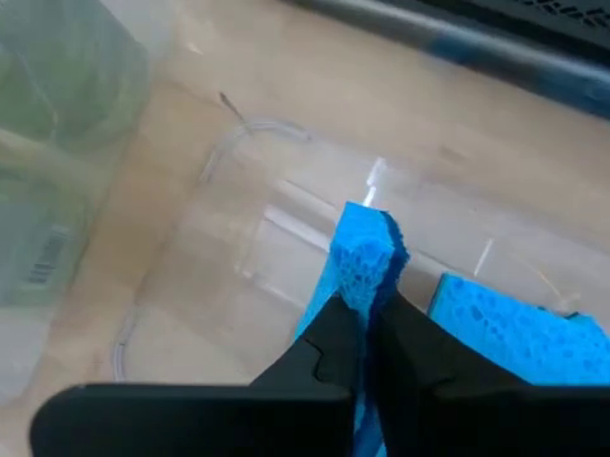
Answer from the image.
Let me know the depth of pixel x=254, y=201. 187 mm
the depth at the blue sponge at pixel x=362, y=248? 96 mm
How far is pixel x=390, y=238 from me, looking through this camera? 100 mm
Tell me how far into the scene pixel x=160, y=203 sits, measured from the camera. 198 mm
Less than 200 mm between the lens and pixel x=528, y=380? Reply YES or NO. YES
Need depth of pixel x=486, y=353 from the camera. 120 mm
How big is the depth gap between pixel x=398, y=95 and pixel x=295, y=348? 111 mm
Please determine how far apart pixel x=528, y=380 and the blue sponge at pixel x=362, y=248 are. 69 mm
